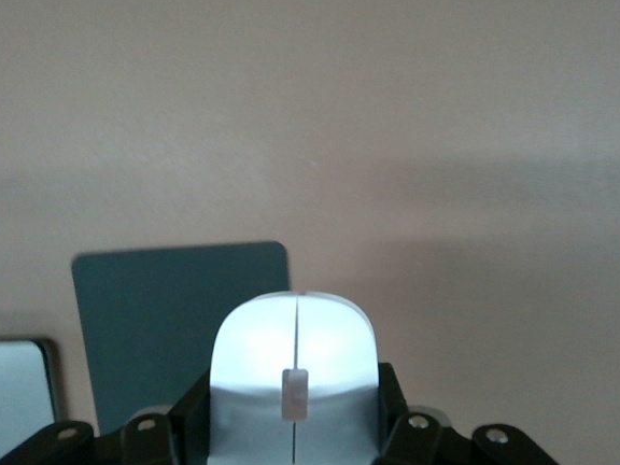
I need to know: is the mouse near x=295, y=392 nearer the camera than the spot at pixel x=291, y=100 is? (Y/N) Y.
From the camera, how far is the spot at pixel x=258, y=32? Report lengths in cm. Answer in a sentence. From where the picture was taken, the spot at pixel x=258, y=32 is about 28.4 cm away.
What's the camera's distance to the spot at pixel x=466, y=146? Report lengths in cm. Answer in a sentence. The spot at pixel x=466, y=146 has a depth from the camera of 28.3 cm.
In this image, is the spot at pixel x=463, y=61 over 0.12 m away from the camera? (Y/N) Y.
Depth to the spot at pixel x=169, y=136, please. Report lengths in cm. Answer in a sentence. The spot at pixel x=169, y=136 lies at roughly 29.7 cm from the camera.
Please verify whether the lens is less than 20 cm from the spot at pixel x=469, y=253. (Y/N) N.
